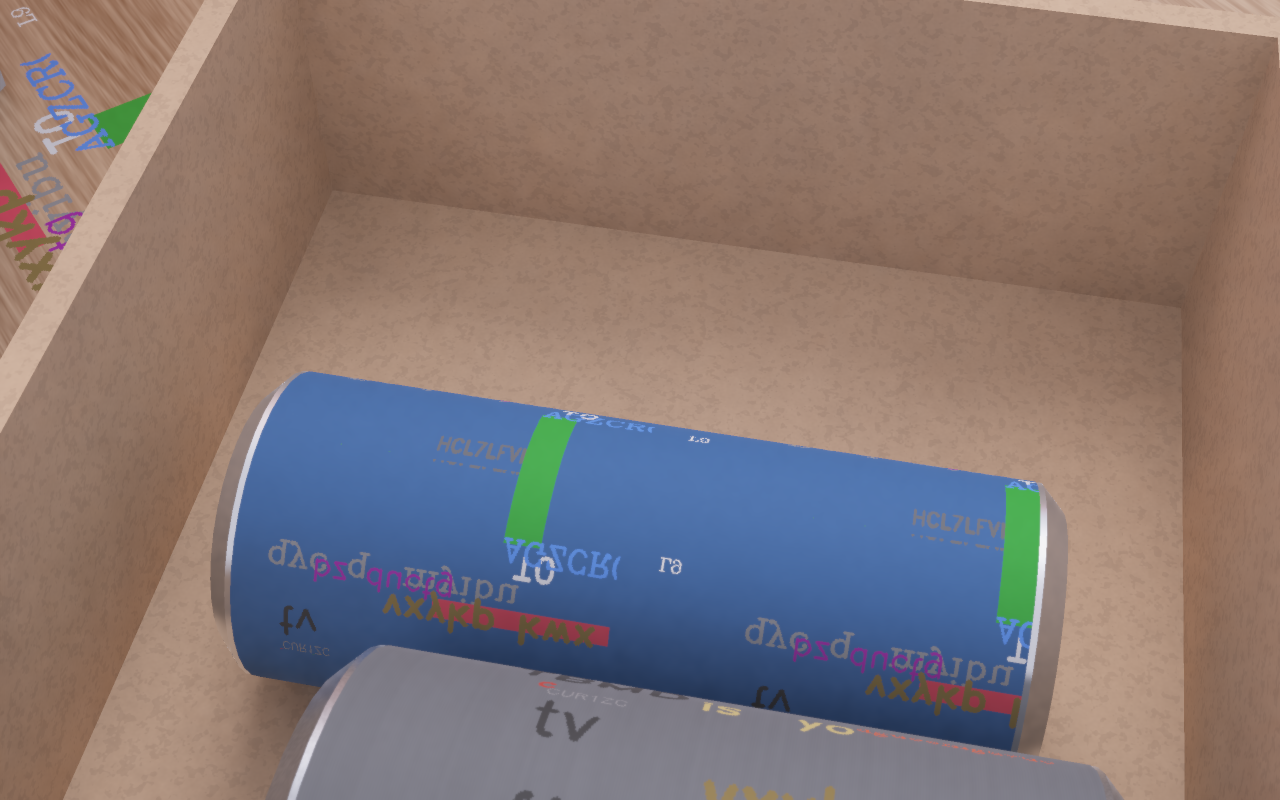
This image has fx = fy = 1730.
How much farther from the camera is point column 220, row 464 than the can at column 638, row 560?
7.5 cm

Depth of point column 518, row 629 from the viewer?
26.9 cm

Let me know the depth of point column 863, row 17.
32.7 cm

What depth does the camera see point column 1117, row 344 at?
36.2 cm

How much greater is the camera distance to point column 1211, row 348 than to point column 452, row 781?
11.4 cm

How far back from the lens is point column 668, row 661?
26.6 cm

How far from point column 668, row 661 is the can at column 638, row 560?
1.6 cm

